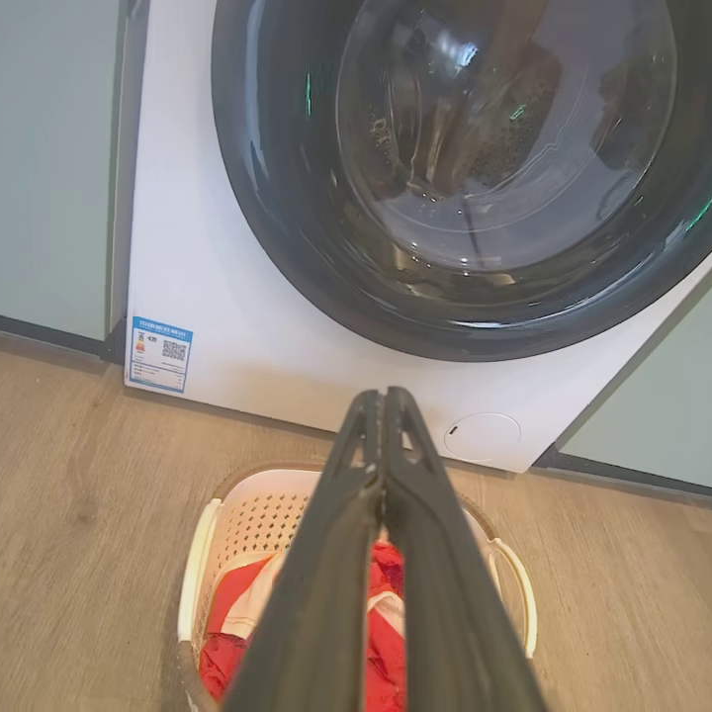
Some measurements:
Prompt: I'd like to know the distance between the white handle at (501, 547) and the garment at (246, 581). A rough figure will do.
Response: ~259 millimeters

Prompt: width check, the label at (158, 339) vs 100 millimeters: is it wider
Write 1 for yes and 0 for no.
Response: 0

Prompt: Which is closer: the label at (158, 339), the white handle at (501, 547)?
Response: the white handle

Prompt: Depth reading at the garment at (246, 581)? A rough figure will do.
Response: ~483 millimeters

